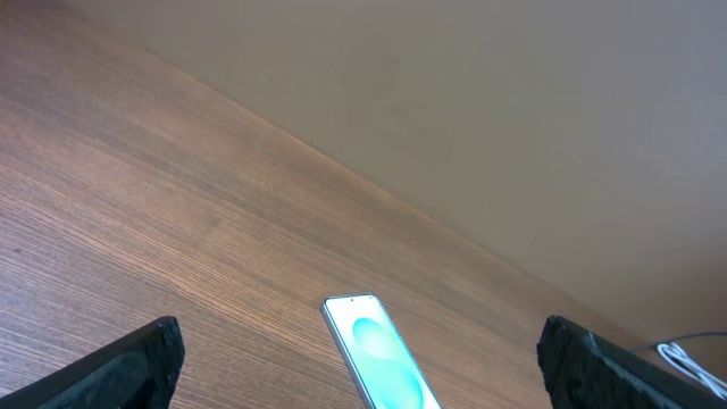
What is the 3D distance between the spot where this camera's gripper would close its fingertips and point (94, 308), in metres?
0.222

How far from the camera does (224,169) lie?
42.9 centimetres

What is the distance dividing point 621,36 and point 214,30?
58.3cm

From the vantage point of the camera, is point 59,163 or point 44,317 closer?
point 44,317

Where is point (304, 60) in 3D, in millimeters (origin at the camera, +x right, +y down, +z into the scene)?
(-90, -218, 553)

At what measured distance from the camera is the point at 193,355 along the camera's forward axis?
245mm

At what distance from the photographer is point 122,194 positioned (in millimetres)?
317

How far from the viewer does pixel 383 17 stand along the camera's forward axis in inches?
20.37

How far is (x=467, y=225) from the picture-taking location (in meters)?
0.673

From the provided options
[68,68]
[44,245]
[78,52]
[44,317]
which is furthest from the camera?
[78,52]

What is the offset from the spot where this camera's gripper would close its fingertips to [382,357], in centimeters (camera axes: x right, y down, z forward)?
(1.6, 10.1, 23.3)

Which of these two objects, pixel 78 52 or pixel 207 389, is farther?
pixel 78 52

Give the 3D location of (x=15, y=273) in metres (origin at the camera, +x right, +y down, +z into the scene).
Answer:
(-0.215, 0.041, 0.224)

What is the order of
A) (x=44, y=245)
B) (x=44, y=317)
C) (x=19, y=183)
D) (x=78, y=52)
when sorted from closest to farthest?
(x=44, y=317)
(x=44, y=245)
(x=19, y=183)
(x=78, y=52)

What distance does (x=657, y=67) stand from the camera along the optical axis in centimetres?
52.3

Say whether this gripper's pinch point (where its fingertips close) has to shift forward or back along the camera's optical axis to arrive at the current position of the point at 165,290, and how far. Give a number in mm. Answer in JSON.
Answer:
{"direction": "forward", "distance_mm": 175}

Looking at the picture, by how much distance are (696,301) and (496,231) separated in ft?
1.443

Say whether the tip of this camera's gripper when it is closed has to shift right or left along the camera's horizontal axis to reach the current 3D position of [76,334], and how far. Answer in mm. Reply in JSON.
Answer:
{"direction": "left", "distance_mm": 170}

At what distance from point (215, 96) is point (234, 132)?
0.099m

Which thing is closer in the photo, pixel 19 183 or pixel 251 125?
pixel 19 183

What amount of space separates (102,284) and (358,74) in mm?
434

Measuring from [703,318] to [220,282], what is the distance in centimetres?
92.9

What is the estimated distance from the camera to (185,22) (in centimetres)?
53.9

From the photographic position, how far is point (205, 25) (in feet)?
1.768

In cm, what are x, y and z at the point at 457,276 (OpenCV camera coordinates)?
(13.6, 10.5, 54.3)

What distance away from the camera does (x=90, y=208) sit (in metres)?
0.288

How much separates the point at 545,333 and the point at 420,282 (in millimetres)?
385
